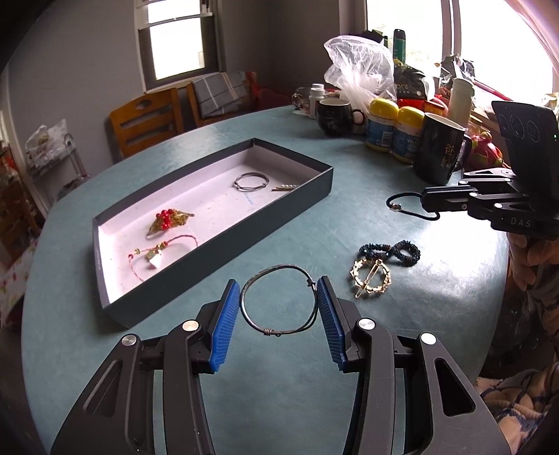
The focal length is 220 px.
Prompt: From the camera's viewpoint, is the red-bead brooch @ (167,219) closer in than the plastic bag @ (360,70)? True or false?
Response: true

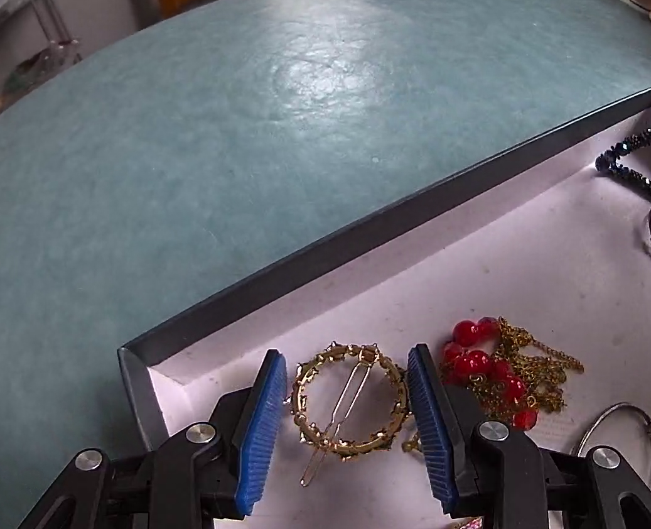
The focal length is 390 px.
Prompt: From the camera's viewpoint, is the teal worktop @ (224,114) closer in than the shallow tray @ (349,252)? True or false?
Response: false

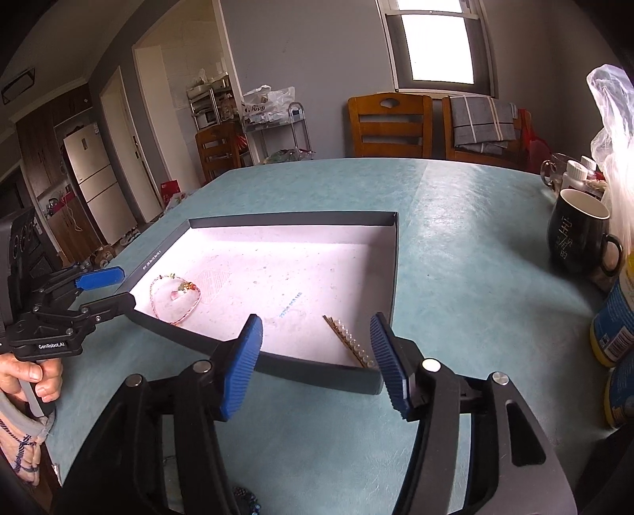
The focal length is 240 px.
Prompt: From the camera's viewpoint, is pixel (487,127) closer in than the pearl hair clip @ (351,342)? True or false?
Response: false

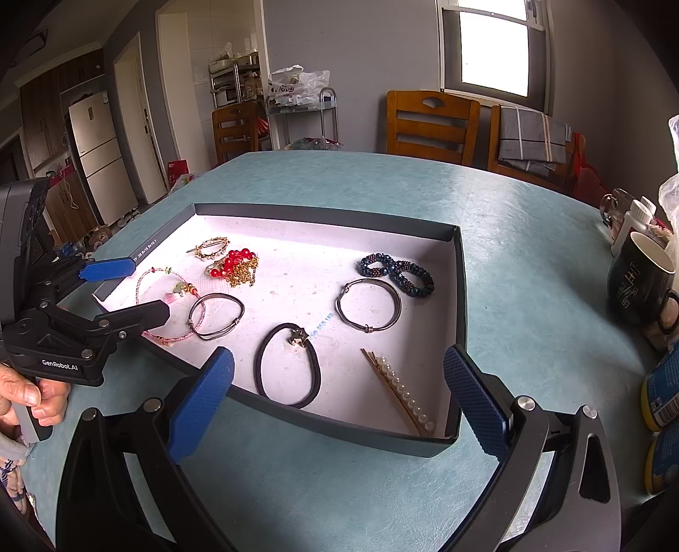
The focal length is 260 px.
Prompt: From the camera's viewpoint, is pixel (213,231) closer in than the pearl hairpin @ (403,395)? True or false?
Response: false

